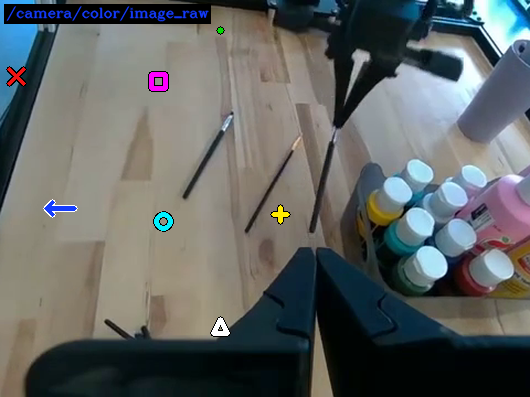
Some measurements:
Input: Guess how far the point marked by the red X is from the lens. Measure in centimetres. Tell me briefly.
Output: Around 46.7 cm.
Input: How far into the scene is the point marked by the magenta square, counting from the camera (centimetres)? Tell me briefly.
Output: Maybe 47.5 cm.
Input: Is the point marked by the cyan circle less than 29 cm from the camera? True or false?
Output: false
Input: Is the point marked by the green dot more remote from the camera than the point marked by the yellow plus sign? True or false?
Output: true
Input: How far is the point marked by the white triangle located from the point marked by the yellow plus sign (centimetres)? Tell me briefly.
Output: approx 13.4 cm
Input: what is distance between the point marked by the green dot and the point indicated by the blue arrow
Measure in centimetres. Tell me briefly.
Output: Around 36.6 cm.
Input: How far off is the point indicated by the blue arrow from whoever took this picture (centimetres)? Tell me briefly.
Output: 35.6 cm.
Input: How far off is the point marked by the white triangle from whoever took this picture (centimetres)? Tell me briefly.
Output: 32.1 cm or so.
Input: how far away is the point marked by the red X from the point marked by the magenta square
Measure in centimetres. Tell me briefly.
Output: They're about 17.4 cm apart.
